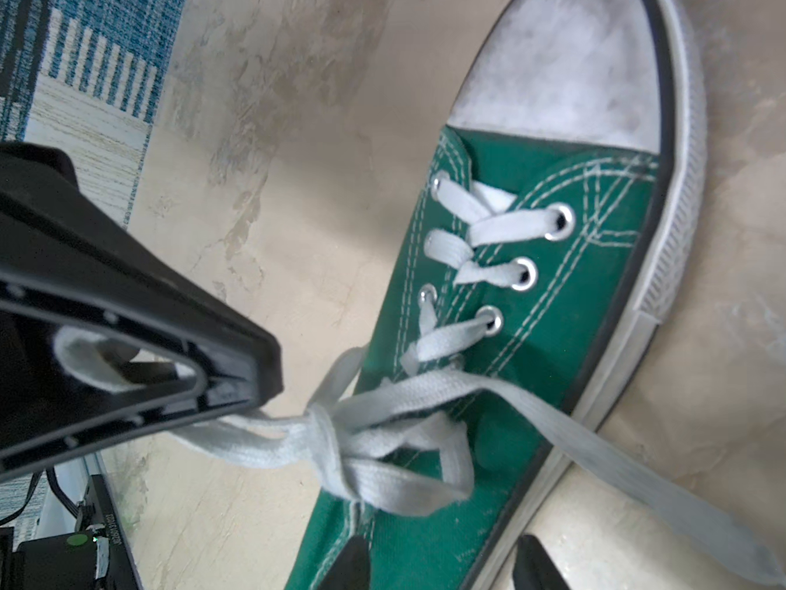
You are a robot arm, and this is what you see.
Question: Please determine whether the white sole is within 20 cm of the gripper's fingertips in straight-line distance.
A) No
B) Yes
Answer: B)

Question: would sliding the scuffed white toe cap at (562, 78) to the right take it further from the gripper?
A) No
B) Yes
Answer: B)

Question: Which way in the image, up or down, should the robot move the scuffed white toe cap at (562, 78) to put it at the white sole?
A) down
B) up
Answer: A)

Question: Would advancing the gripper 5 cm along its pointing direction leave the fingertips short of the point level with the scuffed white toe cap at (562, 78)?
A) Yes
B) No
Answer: A)

